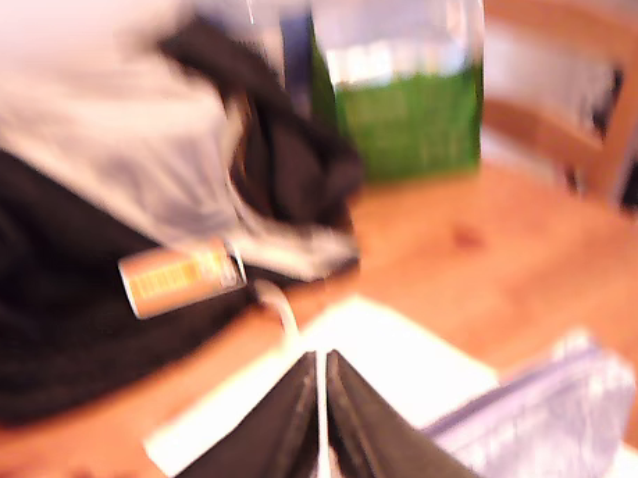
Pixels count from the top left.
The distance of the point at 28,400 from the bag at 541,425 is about 323 millimeters.
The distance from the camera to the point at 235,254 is 557 millimeters.
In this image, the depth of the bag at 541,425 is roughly 327 millimeters.
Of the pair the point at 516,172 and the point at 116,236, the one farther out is the point at 516,172.
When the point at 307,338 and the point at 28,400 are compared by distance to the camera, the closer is the point at 28,400.
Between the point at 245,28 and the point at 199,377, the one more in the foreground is the point at 199,377.
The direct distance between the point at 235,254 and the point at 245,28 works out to 291 millimeters.
